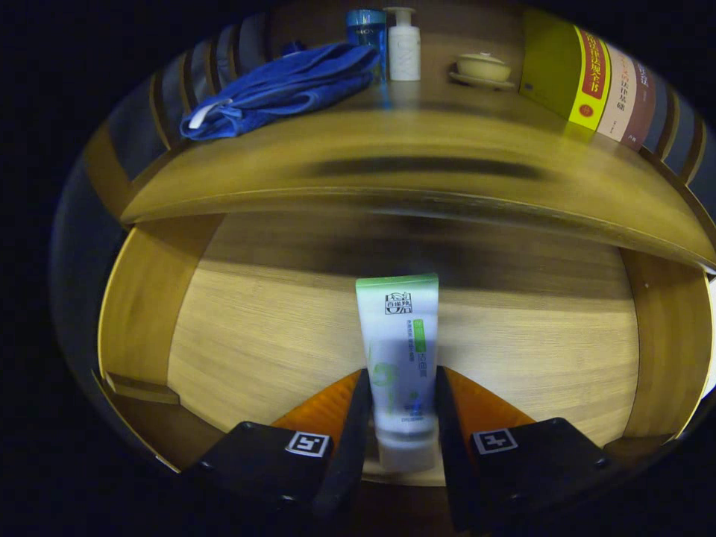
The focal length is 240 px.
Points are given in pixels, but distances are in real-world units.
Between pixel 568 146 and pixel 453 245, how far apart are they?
157 mm

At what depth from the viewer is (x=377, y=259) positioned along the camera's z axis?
23.5cm

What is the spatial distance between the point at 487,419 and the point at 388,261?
181 mm

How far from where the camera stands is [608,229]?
0.221 ft

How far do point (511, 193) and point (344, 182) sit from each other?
73 mm

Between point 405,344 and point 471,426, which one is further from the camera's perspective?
point 405,344

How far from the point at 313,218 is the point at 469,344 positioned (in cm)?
22.6

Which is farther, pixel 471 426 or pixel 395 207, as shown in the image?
pixel 395 207

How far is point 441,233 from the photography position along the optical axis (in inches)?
9.31

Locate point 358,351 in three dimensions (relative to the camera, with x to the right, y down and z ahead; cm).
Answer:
(-0.2, 7.9, 19.2)

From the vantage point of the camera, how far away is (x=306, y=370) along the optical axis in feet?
0.628

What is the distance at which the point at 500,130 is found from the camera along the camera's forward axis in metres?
0.121

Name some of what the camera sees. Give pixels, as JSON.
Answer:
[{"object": "open wooden drawer", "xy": [143, 298]}, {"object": "saucer", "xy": [485, 82]}, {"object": "white pump bottle", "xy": [403, 45]}, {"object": "folded blue towel", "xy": [286, 86]}, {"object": "blue cup", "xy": [365, 26]}]

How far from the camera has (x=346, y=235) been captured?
0.848ft

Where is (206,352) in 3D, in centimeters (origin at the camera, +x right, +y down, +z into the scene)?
(-17.5, 10.1, 21.8)

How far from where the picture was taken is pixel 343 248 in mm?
250

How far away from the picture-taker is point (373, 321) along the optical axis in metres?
0.117

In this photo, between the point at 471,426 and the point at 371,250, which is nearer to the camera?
the point at 471,426
